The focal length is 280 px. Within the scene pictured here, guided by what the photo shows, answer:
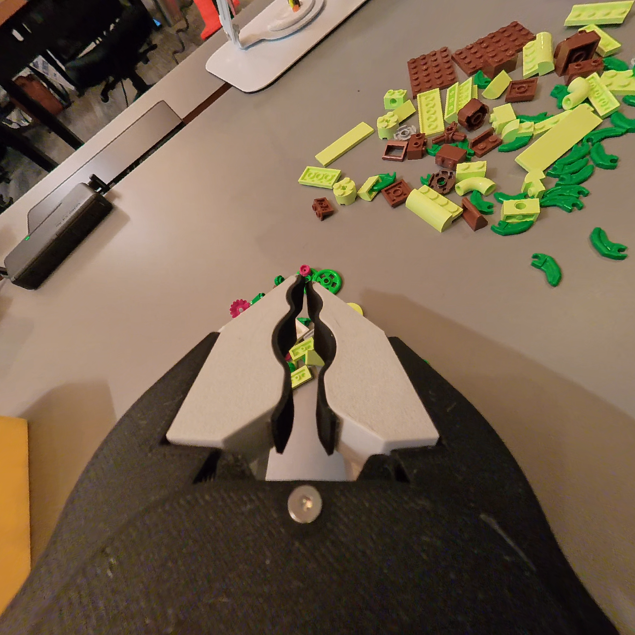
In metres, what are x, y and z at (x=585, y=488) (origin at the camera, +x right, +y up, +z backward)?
(0.103, -0.066, -0.115)

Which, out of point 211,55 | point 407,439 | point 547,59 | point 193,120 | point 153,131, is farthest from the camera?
point 211,55

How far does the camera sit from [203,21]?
2378 millimetres

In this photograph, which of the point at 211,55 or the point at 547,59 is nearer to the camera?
the point at 547,59

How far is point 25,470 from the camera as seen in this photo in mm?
207

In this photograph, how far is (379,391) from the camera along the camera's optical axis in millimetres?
77

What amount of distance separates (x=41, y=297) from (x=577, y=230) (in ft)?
1.504

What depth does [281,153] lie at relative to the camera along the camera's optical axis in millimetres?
257

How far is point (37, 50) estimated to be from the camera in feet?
3.407

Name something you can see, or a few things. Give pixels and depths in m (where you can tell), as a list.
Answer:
- loose bricks (485, 136): 0.184 m
- tiny magenta stud (304, 270)
- grey table (191, 228): 0.259 m

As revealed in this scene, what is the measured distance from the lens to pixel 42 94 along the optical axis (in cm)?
268.0

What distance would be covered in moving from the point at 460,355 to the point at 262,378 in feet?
0.362

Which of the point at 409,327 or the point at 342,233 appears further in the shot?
the point at 342,233

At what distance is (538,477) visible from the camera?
0.394ft

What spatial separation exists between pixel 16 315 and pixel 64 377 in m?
0.141

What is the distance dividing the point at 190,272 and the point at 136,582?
0.732 ft

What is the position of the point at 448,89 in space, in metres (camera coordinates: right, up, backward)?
(0.097, 0.170, -0.209)

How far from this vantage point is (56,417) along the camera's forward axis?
0.223 m
